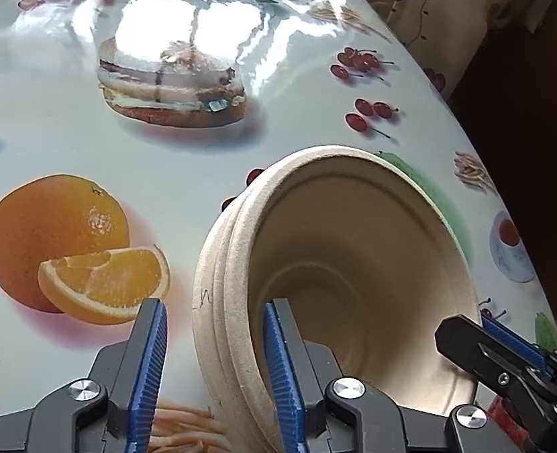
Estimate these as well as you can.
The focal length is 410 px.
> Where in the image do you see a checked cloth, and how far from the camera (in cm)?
The camera can't see the checked cloth from here.
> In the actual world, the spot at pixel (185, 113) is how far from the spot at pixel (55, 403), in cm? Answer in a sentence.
The 3D distance between the spot at pixel (185, 113) and the spot at pixel (55, 403) comes to 18.7 centimetres.
